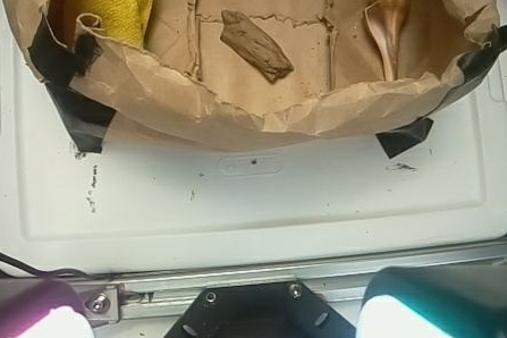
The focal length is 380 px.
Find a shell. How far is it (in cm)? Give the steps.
Location: (383, 23)
Endpoints: (365, 21), (402, 26)
Span in the image = √((402 − 365)² + (26 − 21)²) = 37 px
Actual span ≈ 2.8 cm
Distance = focal length × actual span / span in the image = 380 × 2.8 / 37 = 28.8 cm
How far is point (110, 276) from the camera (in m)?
0.287
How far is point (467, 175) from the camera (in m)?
0.293
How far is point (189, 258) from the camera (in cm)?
28.6
